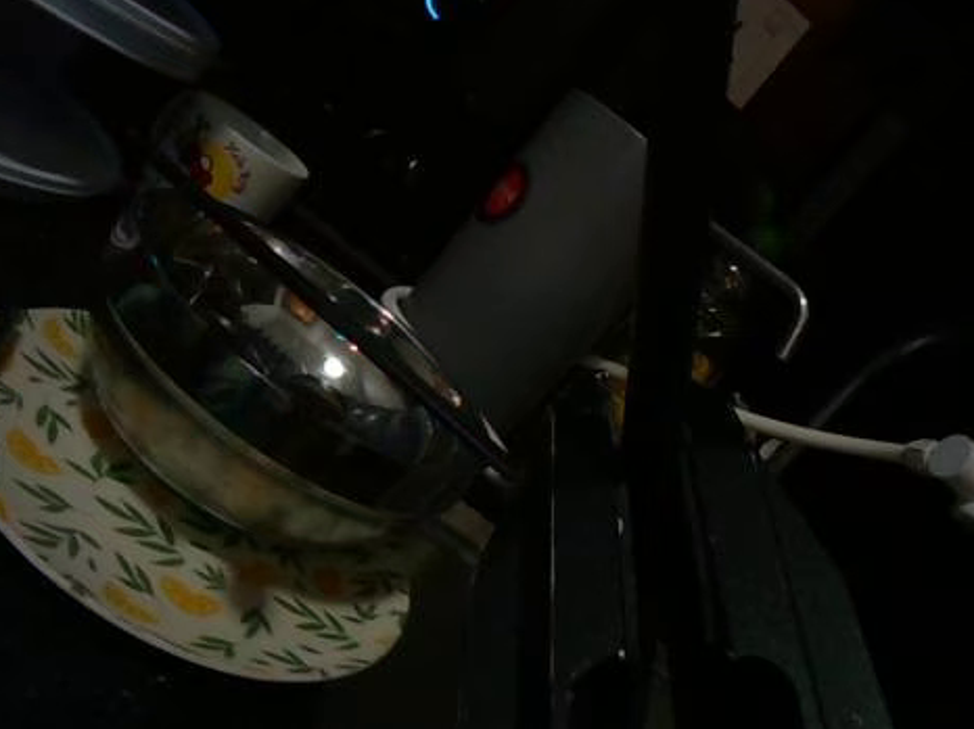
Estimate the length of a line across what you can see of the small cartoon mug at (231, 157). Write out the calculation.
Real size ≈ 9.2 cm
Opposite edges: (167, 105), (286, 201)
Size in the image = √((286 - 167)² + (201 - 105)²) = 153 px
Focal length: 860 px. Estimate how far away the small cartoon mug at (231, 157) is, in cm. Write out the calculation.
Distance = focal length × real size / size in the image = 860 × 9.2 / 153 = 51.7 cm
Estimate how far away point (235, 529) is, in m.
0.301
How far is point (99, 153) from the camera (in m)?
0.462
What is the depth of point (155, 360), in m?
0.287
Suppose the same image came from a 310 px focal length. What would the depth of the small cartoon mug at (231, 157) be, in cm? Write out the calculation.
Distance = focal length × real size / size in the image = 310 × 9.2 / 153 = 18.6 cm
